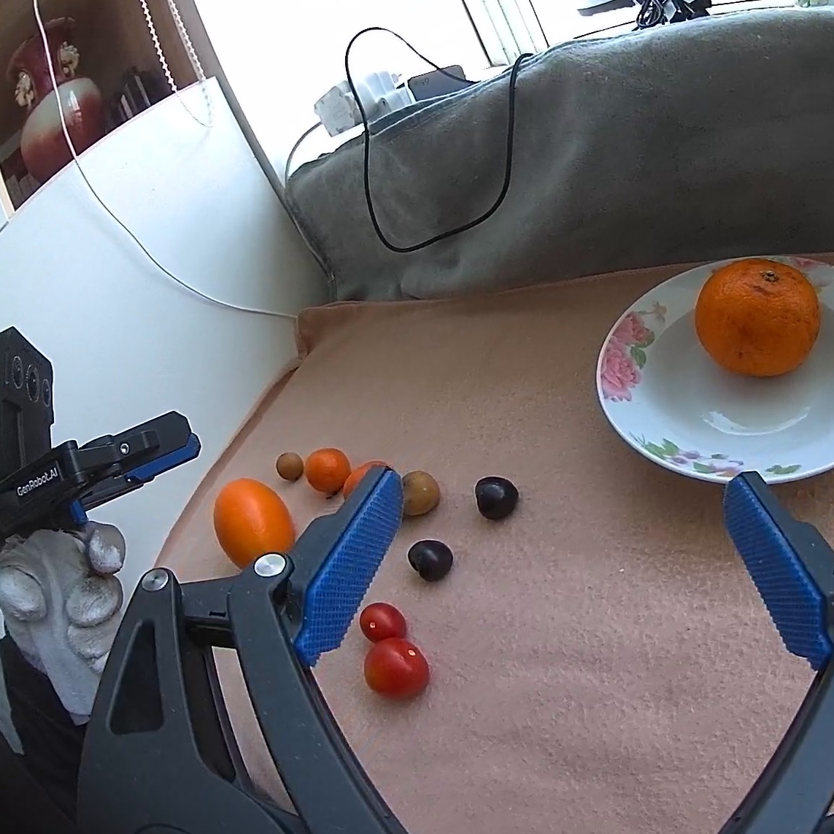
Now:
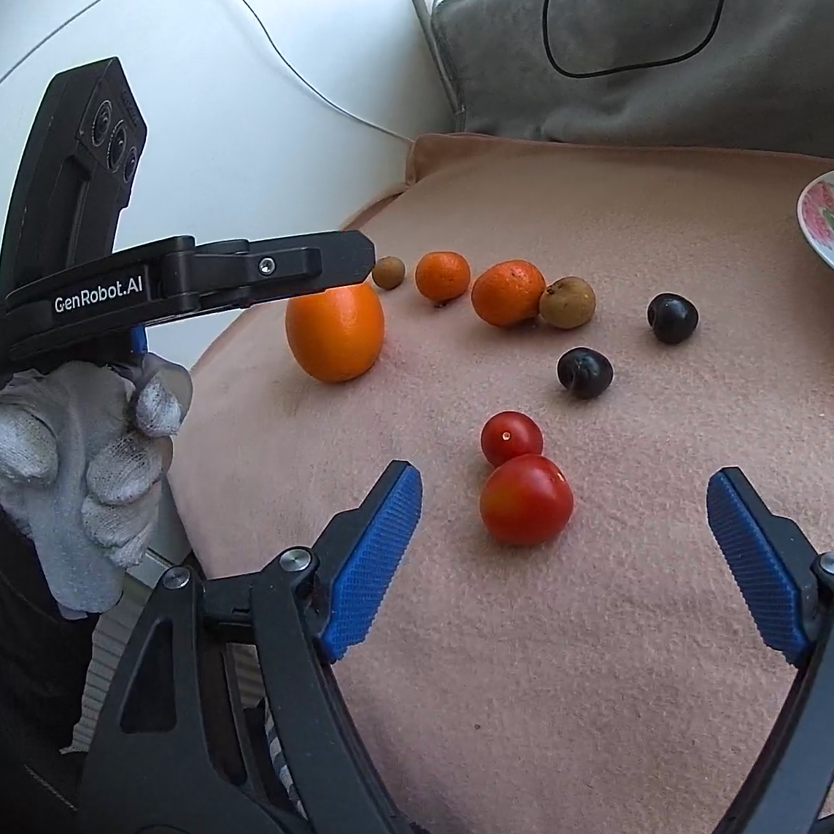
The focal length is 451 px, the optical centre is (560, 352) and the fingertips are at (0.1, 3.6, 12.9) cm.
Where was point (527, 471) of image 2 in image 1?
[390, 652]
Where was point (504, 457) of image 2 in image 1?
[377, 638]
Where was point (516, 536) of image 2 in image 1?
[396, 695]
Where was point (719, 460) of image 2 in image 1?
[531, 624]
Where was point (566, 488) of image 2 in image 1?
[421, 660]
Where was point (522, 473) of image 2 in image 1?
[381, 655]
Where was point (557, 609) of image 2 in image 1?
[430, 741]
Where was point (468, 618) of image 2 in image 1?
[378, 750]
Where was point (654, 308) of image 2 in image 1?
[479, 492]
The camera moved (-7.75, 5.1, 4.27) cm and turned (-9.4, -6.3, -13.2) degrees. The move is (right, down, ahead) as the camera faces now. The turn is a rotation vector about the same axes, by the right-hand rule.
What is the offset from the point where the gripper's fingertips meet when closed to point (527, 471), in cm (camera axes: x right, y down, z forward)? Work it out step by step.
Same point in image 1: (390, 652)
Lens distortion: too large to triangulate
Estimated depth ≈ 15.0 cm
Right of the camera = (x - centre x) × depth / focal length = (527 - 560) × 15.0 / 451 = -1.1 cm
Down from the camera = (y - centre y) × depth / focal length = (471 - 352) × 15.0 / 451 = 4.0 cm
Offset = (right, down, depth) - fingertips = (-1.1, 4.0, 15.0) - (0.1, 3.6, 12.9) = (-1.2, 0.4, 2.1) cm
Between the fingers? no
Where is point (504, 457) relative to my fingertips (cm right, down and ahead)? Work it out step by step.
Same point in image 1: (377, 638)
Lens distortion: too large to triangulate
Estimated depth ≈ 16.8 cm
Right of the camera = (x - centre x) × depth / focal length = (504 - 560) × 16.8 / 451 = -2.1 cm
Down from the camera = (y - centre y) × depth / focal length = (457 - 352) × 16.8 / 451 = 3.9 cm
Offset = (right, down, depth) - fingertips = (-2.1, 3.9, 16.8) - (0.1, 3.6, 12.9) = (-2.2, 0.3, 3.9) cm
Between the fingers? no
